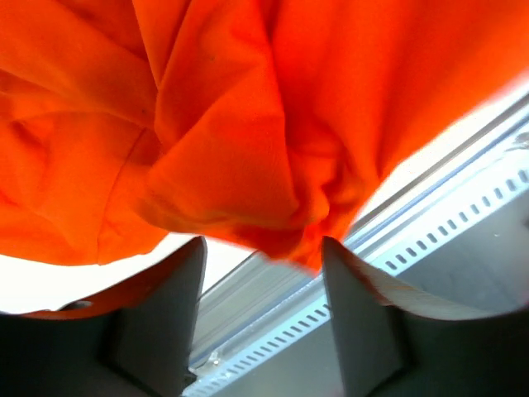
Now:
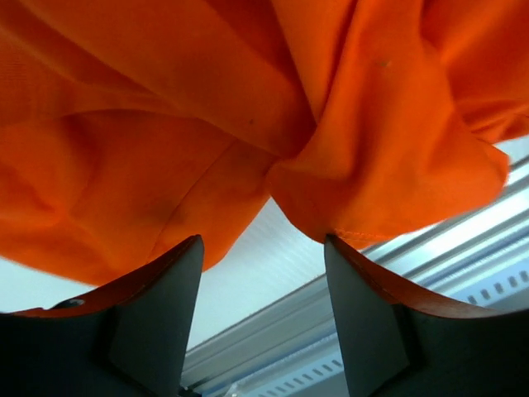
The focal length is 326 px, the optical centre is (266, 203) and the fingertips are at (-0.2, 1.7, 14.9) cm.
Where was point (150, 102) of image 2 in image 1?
[69, 104]
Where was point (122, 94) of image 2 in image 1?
[48, 99]
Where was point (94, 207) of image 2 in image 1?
[50, 199]
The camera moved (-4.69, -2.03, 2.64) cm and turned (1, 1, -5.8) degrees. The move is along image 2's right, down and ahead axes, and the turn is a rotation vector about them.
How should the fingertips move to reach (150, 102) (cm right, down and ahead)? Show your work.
In image 1: (69, 104)
Lens distortion: small
Corrected for the turn = (69, 104) rotated by (-1, -1, 5.8) degrees = (73, 89)
Parallax in x = 73 - 150 = -77 px
Pixels from centre = 73 - 266 = -193 px
Depth = (focal length * move right - pixels from centre * move ahead) / parallax = (326 * (-4.69) - (-193) * 2.64) / (-77) = (-1528.94 - (-509.52)) / (-77) = -1019.42 / (-77) = 13.2 cm
Right of the camera = (x - centre x) * depth / focal length = (150 - 266) * 13.2 / 326 = -4.7 cm
Down from the camera = (y - centre y) * depth / focal length = (102 - 203) * 13.2 / 326 = -4.1 cm
Offset = (right, down, depth) - fingertips = (-4.7, -4.1, 13.2) - (-0.2, 1.7, 14.9) = (-4.5, -5.8, -1.7) cm
Between the fingers? no
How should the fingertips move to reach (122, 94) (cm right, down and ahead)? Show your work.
In image 1: (48, 99)
Lens distortion: small
Corrected for the turn = (48, 99) rotated by (-1, -1, 5.8) degrees = (52, 82)
Parallax in x = 52 - 122 = -70 px
Pixels from centre = 52 - 266 = -214 px
Depth = (focal length * move right - pixels from centre * move ahead) / parallax = (326 * (-4.69) - (-214) * 2.64) / (-70) = (-1528.94 - (-564.96)) / (-70) = -963.98 / (-70) = 13.8 cm
Right of the camera = (x - centre x) * depth / focal length = (122 - 266) * 13.8 / 326 = -6.1 cm
Down from the camera = (y - centre y) * depth / focal length = (94 - 203) * 13.8 / 326 = -4.6 cm
Offset = (right, down, depth) - fingertips = (-6.1, -4.6, 13.8) - (-0.2, 1.7, 14.9) = (-5.9, -6.3, -1.1) cm
Between the fingers? no
